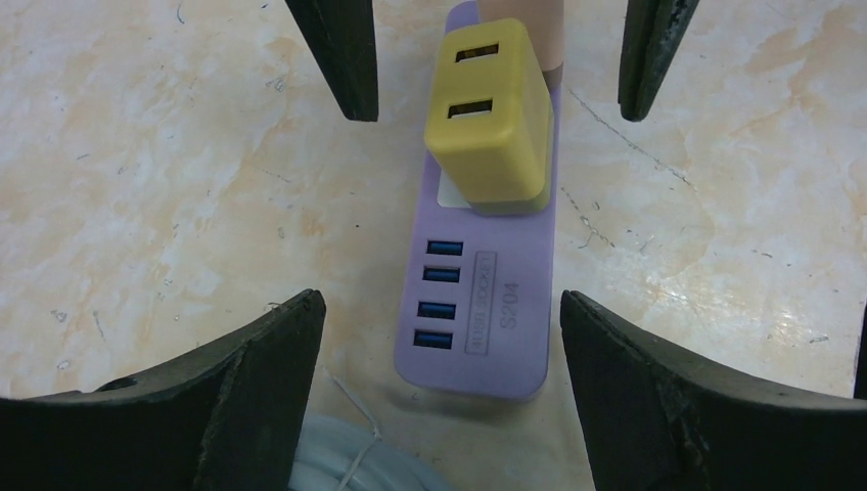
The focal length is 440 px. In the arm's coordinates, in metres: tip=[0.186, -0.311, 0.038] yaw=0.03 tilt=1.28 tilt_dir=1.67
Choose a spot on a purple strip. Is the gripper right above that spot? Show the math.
Purple strip: at (501, 339)
Going straight down, the gripper lands at: (440, 302)
Gap right in the image ≈ 0.021 m
Gap up in the image ≈ -0.014 m
Image right, in the arm's axes = (cos(yaw), sin(yaw)) = (cos(0.03), sin(0.03)) = (1.000, 0.030)
Image up, in the arm's axes = (-sin(yaw), cos(yaw)) = (-0.030, 1.000)
Move = gap right · image right + gap up · image up = 0.021 · (1.000, 0.030) + (-0.014) · (-0.030, 1.000) = (0.021, -0.013) m
New position = tip + move = (0.186, -0.311) + (0.021, -0.013) = (0.207, -0.324) m
Length of the move = √(0.021² + (-0.013)²) = 0.025 m
Lined up (within 0.02 m)? 0.025 ≥ 0.02, so no
